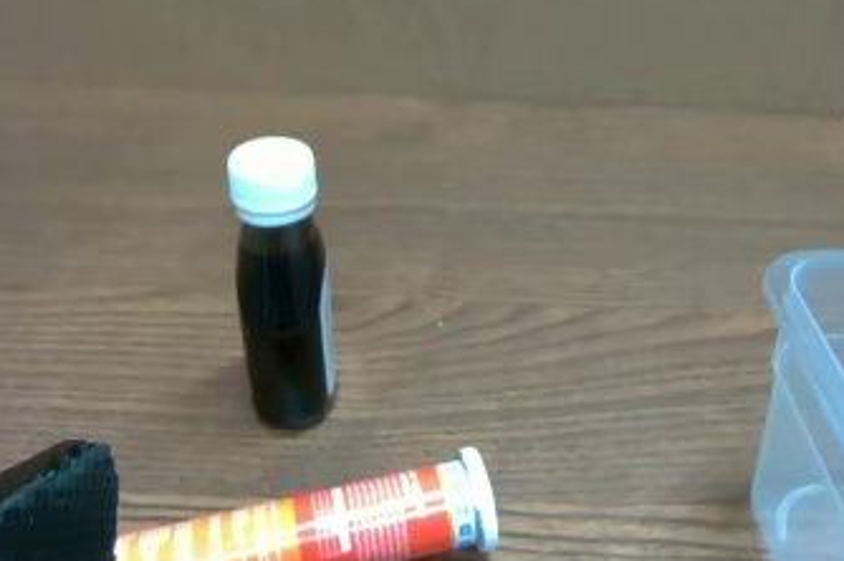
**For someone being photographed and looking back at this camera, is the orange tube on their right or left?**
right

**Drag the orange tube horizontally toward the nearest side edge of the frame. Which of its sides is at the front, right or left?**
left

